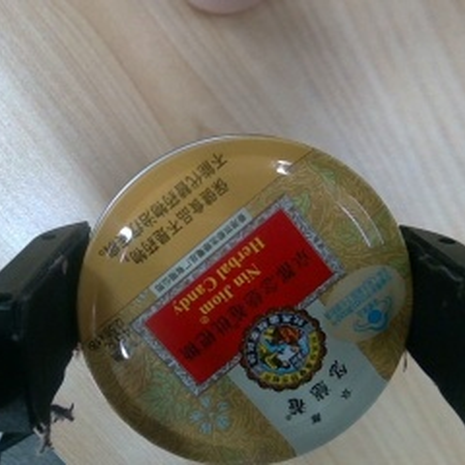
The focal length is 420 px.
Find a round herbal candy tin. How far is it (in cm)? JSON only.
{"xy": [245, 293], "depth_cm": 8.3}
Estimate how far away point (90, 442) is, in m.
0.179
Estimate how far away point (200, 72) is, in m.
0.159
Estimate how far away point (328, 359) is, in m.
0.085
